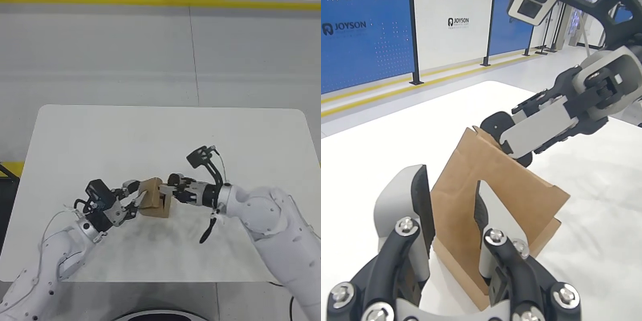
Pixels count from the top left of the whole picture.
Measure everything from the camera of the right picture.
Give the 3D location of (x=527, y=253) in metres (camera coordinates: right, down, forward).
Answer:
(0.019, 0.038, 0.084)

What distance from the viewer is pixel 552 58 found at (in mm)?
4531

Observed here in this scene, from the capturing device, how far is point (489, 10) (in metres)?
3.060

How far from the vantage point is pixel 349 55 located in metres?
1.849

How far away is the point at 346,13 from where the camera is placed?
5.528 ft

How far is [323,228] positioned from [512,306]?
0.854 ft

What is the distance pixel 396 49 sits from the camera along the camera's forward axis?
2.198 meters

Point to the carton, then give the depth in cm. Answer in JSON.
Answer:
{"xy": [502, 189], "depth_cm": 14.9}

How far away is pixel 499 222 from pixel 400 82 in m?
2.781

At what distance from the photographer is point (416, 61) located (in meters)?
2.456

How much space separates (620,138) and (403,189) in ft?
1.726

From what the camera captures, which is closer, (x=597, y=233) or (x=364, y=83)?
(x=597, y=233)

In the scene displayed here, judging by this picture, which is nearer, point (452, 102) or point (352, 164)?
point (352, 164)

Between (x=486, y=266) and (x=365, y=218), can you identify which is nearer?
(x=486, y=266)

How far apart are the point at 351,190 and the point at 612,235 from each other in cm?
36.2

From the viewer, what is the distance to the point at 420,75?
2655mm

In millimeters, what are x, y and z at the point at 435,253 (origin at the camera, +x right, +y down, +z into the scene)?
(-50, 104, 215)

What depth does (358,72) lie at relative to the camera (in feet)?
6.543
